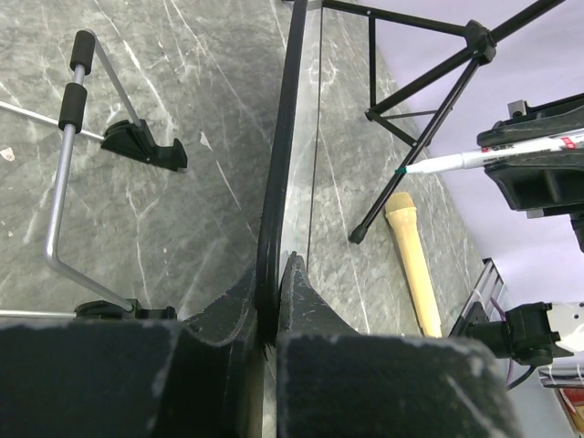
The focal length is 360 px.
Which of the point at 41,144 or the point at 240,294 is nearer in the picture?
the point at 240,294

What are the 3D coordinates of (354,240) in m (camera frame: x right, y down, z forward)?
(0.090, 0.027, 0.504)

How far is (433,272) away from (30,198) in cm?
60.7

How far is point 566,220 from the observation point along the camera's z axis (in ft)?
2.458

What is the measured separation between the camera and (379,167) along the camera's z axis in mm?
638

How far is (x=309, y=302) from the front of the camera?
9.3 cm

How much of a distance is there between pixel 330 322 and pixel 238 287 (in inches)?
1.33

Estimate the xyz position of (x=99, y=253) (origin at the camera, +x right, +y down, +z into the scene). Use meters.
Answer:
(-0.152, 0.025, 0.282)

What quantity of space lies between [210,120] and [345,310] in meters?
0.283

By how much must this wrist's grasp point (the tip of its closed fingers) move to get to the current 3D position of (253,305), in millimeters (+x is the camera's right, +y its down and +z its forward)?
(-4, 4, -57)

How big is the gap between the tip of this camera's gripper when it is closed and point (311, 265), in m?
0.294

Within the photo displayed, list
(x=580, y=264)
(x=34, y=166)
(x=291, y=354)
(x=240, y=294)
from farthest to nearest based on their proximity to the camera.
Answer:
(x=580, y=264) > (x=34, y=166) > (x=240, y=294) > (x=291, y=354)

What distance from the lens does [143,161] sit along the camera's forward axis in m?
0.331

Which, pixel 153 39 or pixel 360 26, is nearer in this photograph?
pixel 153 39

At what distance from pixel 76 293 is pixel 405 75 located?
32.99 inches

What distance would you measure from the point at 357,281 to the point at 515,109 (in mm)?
303

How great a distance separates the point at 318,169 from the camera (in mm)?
516

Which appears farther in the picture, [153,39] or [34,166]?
[153,39]

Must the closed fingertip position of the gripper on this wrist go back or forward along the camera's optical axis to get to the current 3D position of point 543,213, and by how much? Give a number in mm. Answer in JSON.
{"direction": "forward", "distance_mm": 82}

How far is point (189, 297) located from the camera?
12.64 inches

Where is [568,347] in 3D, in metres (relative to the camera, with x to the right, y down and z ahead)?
(0.401, 0.182, 0.511)

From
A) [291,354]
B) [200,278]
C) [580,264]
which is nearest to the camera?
[291,354]

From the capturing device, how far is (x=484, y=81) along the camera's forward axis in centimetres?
75.9

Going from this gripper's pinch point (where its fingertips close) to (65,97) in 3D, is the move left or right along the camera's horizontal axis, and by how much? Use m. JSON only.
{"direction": "left", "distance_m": 0.111}

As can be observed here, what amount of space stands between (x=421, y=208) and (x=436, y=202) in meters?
0.086

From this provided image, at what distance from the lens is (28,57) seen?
0.963ft

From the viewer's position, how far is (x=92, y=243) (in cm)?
28.1
